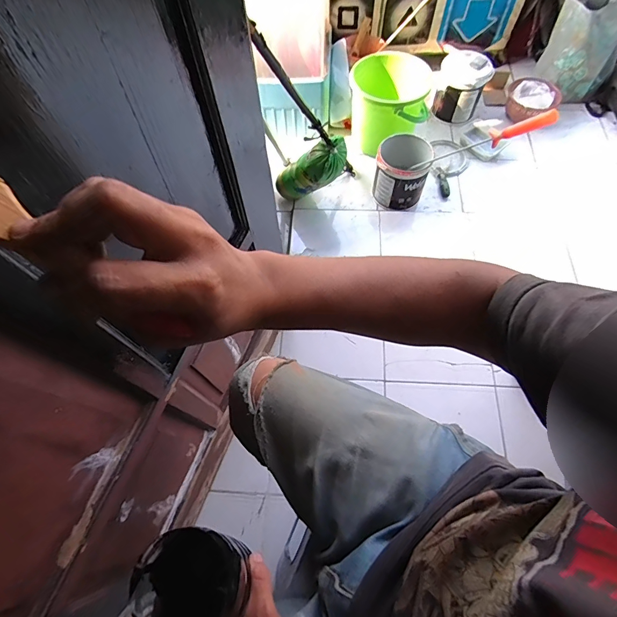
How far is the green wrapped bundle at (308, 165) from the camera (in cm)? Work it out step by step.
Endpoints: (280, 195), (345, 144)
Physical size ≈ 26.4 cm
Size in the image = √((345 - 280)² + (195 - 144)²) = 83 px
Focal length ≈ 370 px
Depth = focal length × physical size / size in the image = 370 × 26.4 / 83 = 117.7 cm
